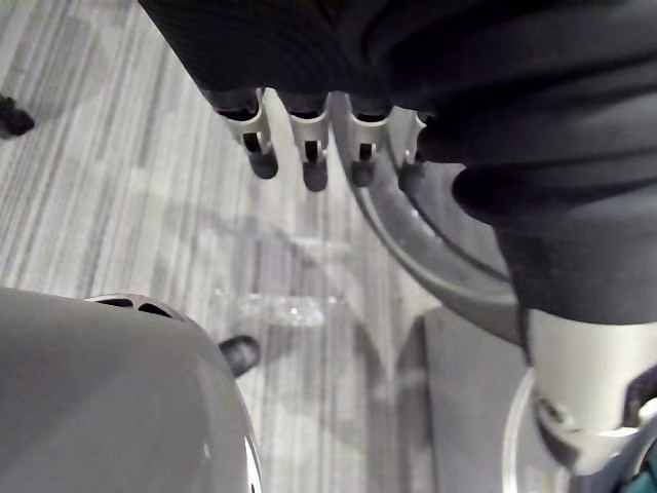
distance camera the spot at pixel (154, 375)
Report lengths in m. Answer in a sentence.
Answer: Relative to the camera, the spot at pixel (154, 375) sits at a depth of 0.116 m.
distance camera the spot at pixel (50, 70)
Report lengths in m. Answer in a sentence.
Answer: Relative to the camera, the spot at pixel (50, 70) sits at a depth of 0.594 m.
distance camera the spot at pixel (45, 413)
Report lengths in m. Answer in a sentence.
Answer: Relative to the camera, the spot at pixel (45, 413) sits at a depth of 0.082 m.
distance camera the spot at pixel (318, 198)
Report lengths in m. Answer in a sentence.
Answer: Relative to the camera, the spot at pixel (318, 198) sits at a depth of 0.665 m.
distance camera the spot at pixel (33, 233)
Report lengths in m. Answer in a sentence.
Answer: Relative to the camera, the spot at pixel (33, 233) sits at a depth of 0.506 m.
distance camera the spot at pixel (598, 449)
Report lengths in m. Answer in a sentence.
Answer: Relative to the camera, the spot at pixel (598, 449) sits at a depth of 0.123 m.
